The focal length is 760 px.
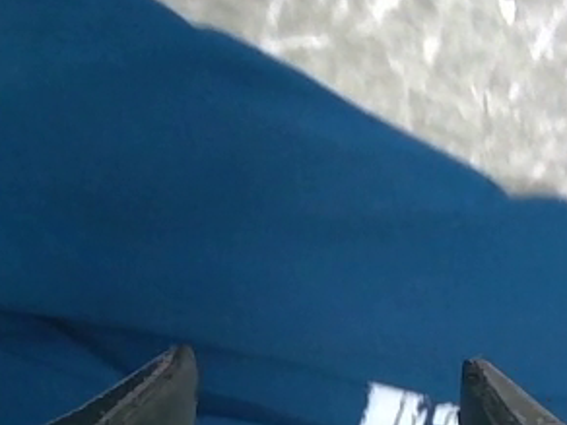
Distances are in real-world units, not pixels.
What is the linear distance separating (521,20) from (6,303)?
237mm

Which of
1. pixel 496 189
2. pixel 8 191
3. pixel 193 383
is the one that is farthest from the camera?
pixel 496 189

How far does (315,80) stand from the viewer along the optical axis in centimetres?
27.4

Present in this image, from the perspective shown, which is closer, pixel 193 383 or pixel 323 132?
pixel 193 383

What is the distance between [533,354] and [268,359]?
0.476 feet

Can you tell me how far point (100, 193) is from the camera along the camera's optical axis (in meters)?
0.235

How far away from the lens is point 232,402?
0.280 m

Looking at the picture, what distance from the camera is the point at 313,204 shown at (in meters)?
0.277

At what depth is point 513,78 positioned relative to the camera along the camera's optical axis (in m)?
0.332

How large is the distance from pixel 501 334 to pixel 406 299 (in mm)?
64

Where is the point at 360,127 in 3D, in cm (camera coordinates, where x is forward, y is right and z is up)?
(28.6, 2.9, 3.1)

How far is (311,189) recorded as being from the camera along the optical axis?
0.905ft

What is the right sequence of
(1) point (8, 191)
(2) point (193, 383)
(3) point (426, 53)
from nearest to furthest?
(2) point (193, 383) < (1) point (8, 191) < (3) point (426, 53)

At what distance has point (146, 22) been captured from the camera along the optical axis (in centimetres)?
23.5

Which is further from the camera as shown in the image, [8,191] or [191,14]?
[191,14]

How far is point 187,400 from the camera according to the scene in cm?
14.3

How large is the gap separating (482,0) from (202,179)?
0.147 meters

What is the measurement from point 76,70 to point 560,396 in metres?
0.280

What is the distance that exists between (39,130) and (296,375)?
132 millimetres

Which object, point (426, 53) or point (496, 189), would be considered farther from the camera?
point (496, 189)

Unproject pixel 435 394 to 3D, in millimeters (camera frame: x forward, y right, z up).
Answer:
(335, 69, -83)

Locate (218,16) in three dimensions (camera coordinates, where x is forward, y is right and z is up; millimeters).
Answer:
(256, -21, 63)

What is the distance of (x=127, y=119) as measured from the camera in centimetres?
23.7
